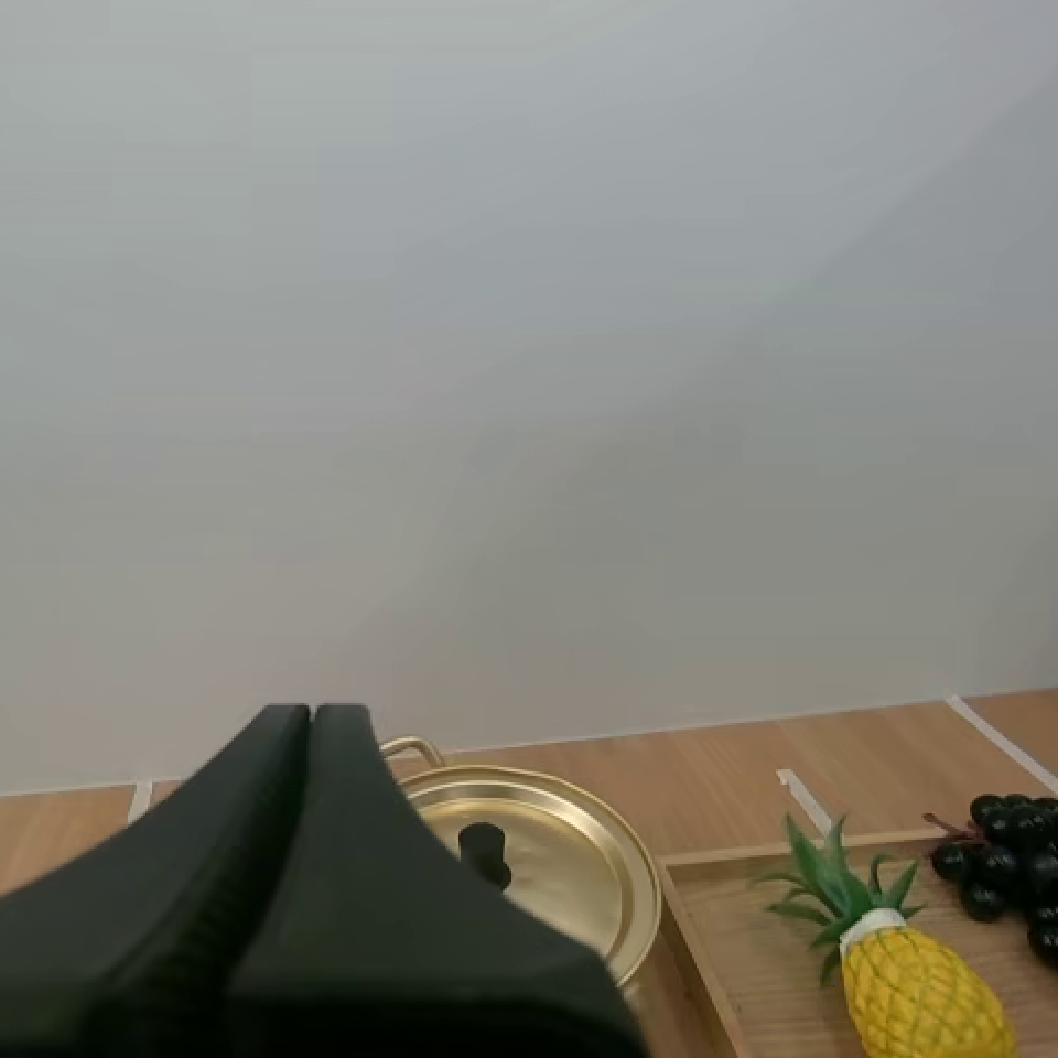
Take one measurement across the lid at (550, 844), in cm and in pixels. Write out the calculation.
True size ≈ 16.9 cm
Endpoints: (412, 738), (656, 927)
Size in the image = √((656 − 412)² + (927 − 738)²) = 309 px
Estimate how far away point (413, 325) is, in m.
0.510
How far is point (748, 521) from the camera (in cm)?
58.2
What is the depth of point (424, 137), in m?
0.469
